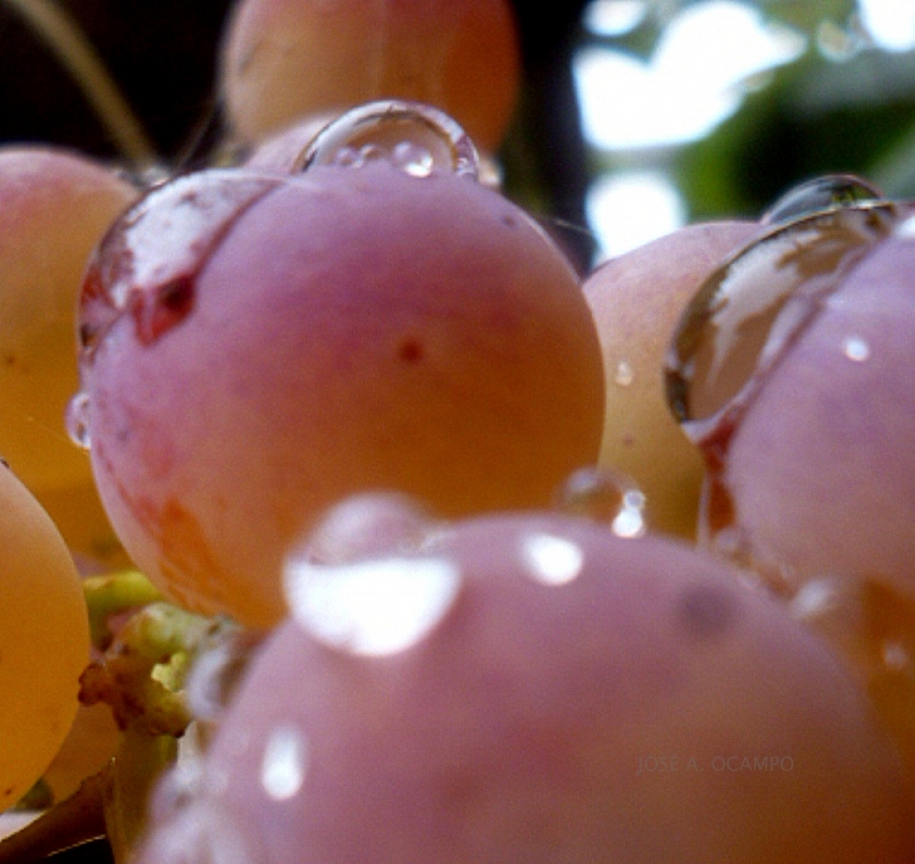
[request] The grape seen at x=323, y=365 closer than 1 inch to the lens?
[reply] No
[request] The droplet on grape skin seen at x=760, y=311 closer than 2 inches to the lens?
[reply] No
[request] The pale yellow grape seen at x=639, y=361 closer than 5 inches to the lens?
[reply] Yes
